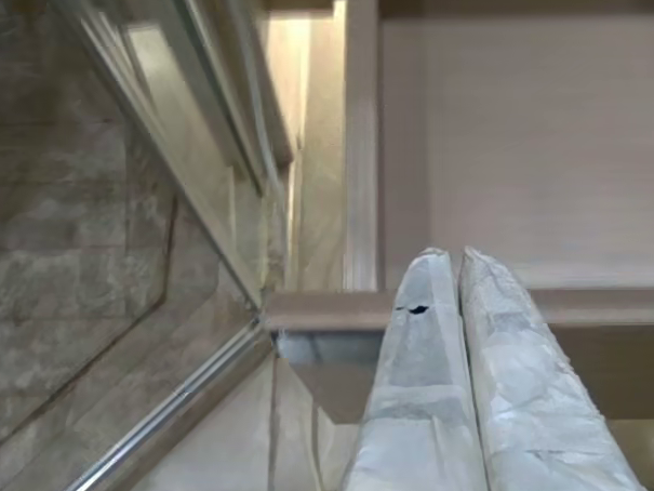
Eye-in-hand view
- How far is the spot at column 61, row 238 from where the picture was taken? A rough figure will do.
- Estimated at 77 centimetres.
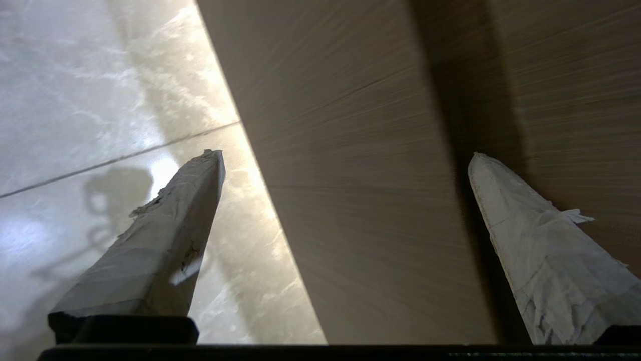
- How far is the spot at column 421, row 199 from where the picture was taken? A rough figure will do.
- Estimated at 15 centimetres.
